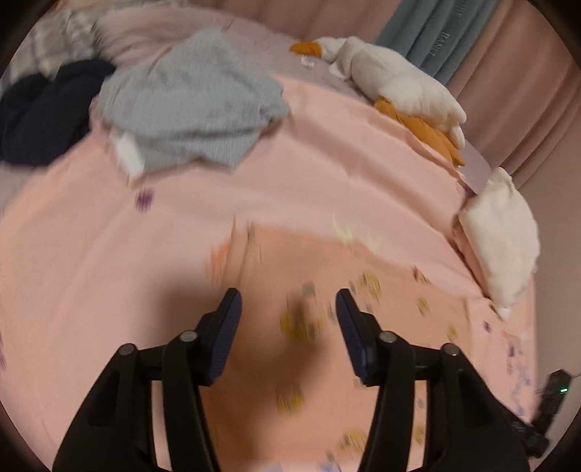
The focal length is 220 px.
Q1. In this picture, how far from the camera is the spot at pixel (368, 101)? Reply in plain English.
A1. The distance between the camera and the spot at pixel (368, 101) comes out to 0.519 m.

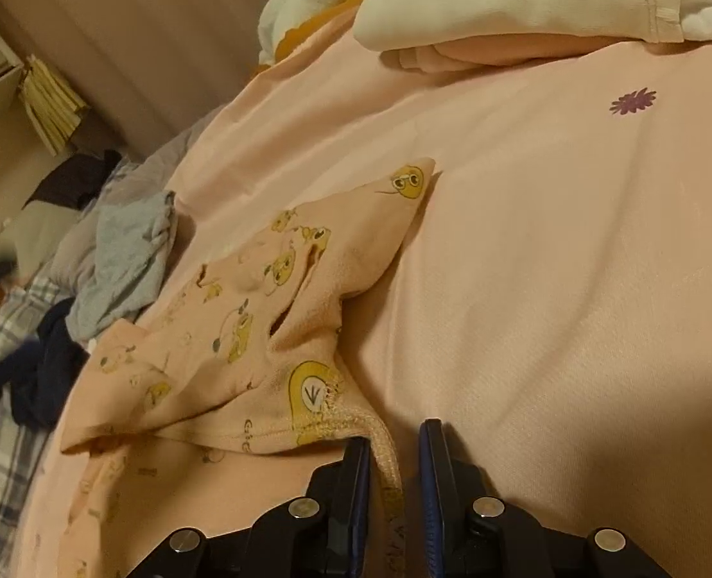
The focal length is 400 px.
Q2. In this picture, how far from the camera is the spot at pixel (484, 321)? Reply in plain English.
A2. The distance between the camera and the spot at pixel (484, 321) comes out to 0.116 m.

